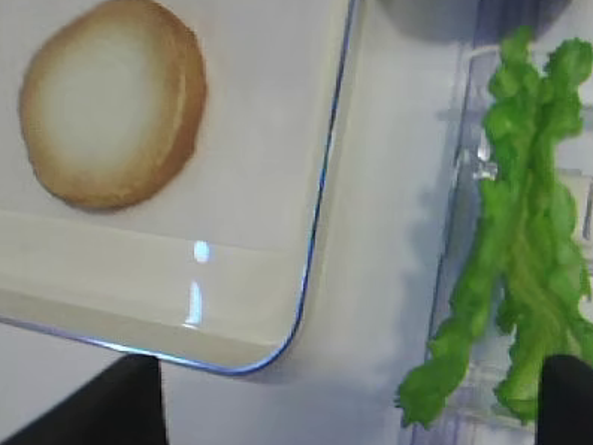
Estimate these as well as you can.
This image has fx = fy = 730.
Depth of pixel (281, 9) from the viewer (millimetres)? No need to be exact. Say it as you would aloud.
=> three hundred seventeen millimetres
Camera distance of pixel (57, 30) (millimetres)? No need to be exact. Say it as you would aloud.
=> three hundred seventy-nine millimetres
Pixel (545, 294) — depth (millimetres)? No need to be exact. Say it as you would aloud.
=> one hundred seventy-six millimetres
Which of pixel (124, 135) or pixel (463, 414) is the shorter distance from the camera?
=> pixel (463, 414)
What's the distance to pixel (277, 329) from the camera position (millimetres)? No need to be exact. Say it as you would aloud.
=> three hundred one millimetres
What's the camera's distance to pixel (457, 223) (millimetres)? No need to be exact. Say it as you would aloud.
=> two hundred seventy-one millimetres
